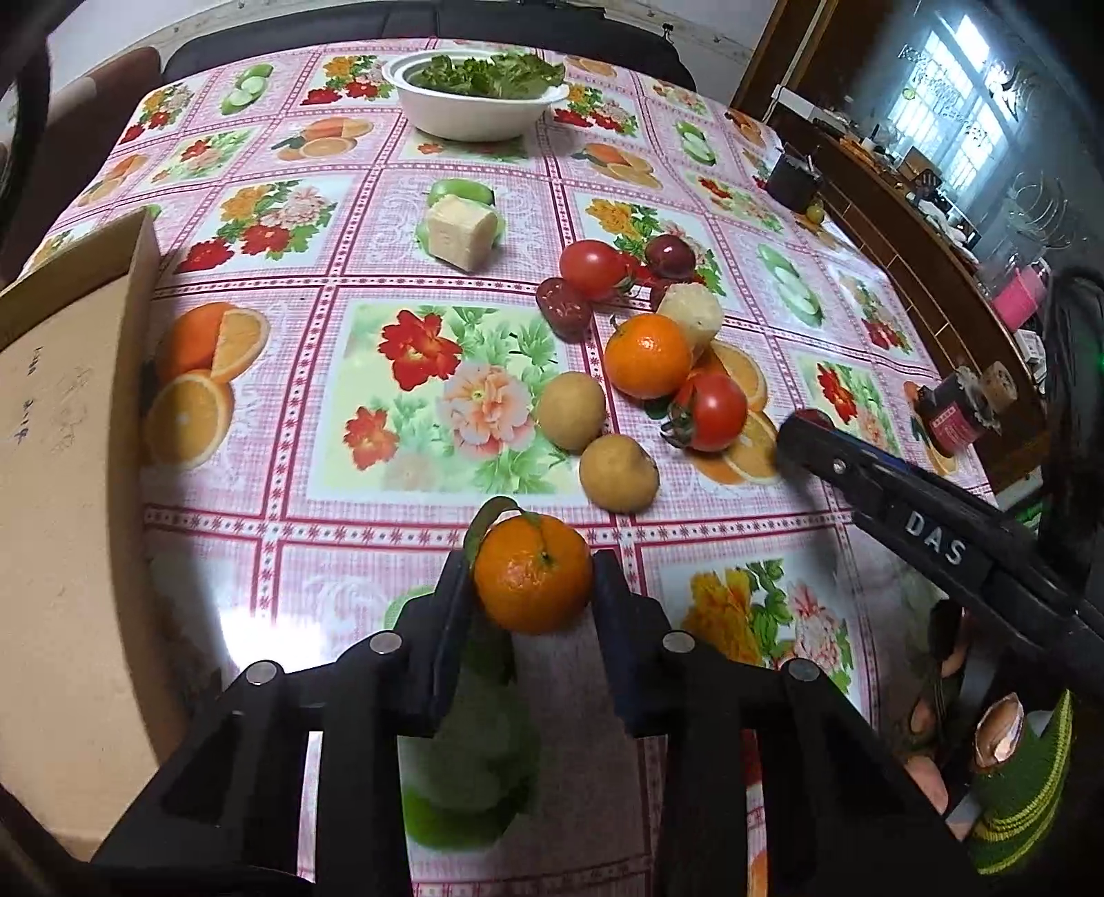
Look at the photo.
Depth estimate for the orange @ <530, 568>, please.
0.103 m

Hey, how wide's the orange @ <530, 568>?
0.031 m

